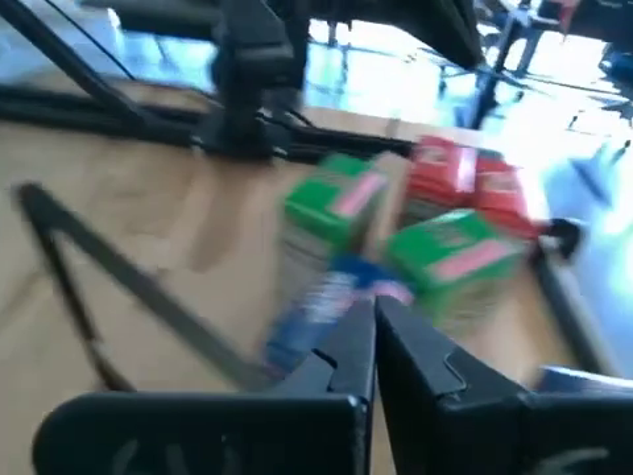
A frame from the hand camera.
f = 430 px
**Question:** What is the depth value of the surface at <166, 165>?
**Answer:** The distance from the camera to the surface at <166, 165> is 549 mm.

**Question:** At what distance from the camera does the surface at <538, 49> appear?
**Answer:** The estimated depth of the surface at <538, 49> from the camera is 2952 mm.

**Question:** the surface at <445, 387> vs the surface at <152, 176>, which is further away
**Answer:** Of the surface at <445, 387> and the surface at <152, 176>, the one with the larger depth is the surface at <152, 176>.

